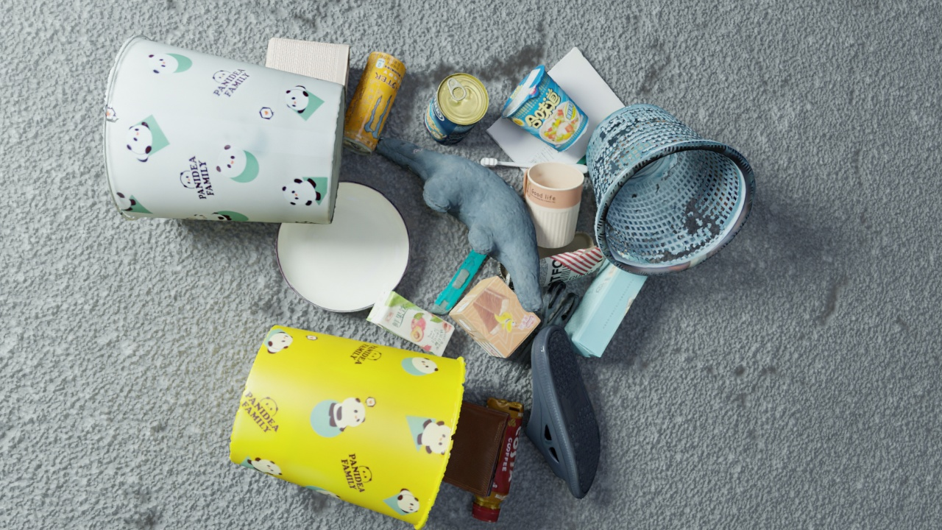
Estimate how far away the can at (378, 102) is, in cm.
100.3
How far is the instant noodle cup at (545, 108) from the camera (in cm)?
103.6
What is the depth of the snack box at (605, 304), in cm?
105.2
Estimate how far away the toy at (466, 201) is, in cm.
99.2
